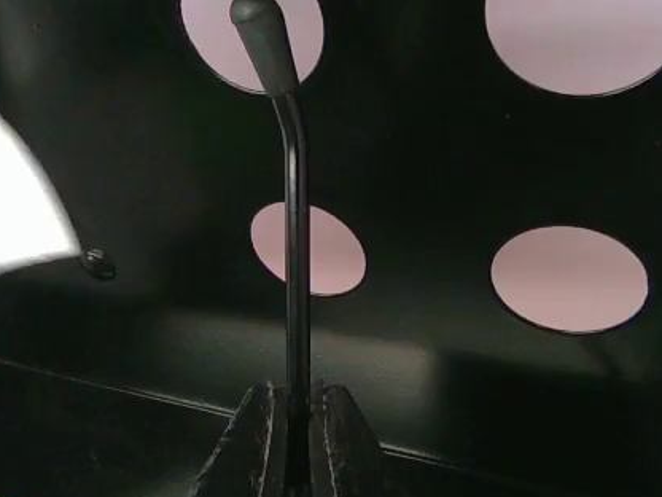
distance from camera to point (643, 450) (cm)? I'd say 12.1 cm.
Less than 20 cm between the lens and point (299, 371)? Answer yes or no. yes
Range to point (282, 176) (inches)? 4.2 in, roughly.
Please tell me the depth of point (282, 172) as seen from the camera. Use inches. 4.2 in.
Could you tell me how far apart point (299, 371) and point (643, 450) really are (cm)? Around 7.1 cm, point to point.
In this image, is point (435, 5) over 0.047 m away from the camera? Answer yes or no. yes
